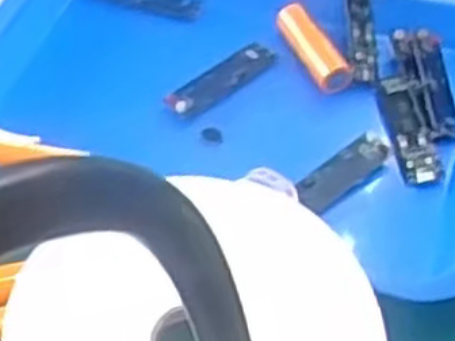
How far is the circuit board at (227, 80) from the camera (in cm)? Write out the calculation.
Opposite edges: (172, 113), (269, 50)
Actual span ≈ 7.5 cm
Span in pixels = √((269 − 172)² + (113 − 50)²) = 116 px
Focal length ≈ 970 px
Depth = focal length × actual span / span in pixels = 970 × 7.5 / 116 = 62.7 cm
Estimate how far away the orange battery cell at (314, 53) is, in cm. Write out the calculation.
Opposite edges: (282, 7), (344, 89)
Actual span ≈ 6.7 cm
Span in pixels = √((344 − 282)² + (89 − 7)²) = 103 px
Depth = focal length × actual span / span in pixels = 970 × 6.7 / 103 = 63.1 cm
